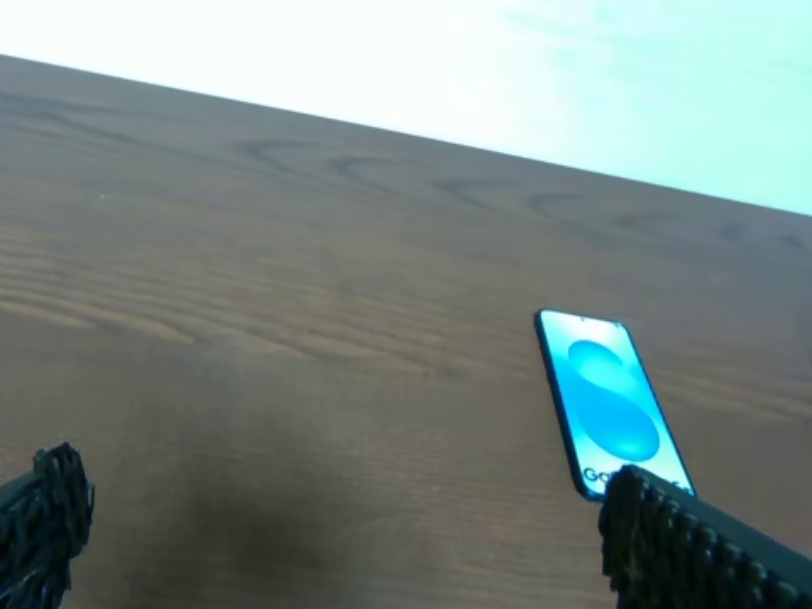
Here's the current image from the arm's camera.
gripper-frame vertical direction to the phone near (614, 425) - Down
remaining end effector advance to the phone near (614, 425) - 0.21 metres
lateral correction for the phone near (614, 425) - Right
